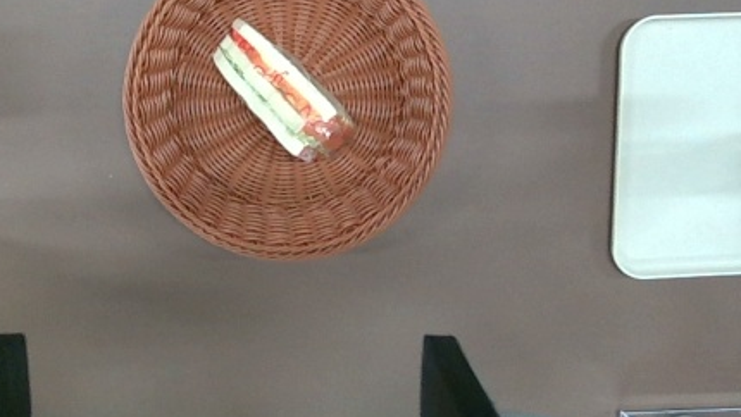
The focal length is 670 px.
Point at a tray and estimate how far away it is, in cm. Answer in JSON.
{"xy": [707, 200], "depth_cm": 64.3}
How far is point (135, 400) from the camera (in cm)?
66.6
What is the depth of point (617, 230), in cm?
64.5
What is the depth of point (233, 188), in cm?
61.9
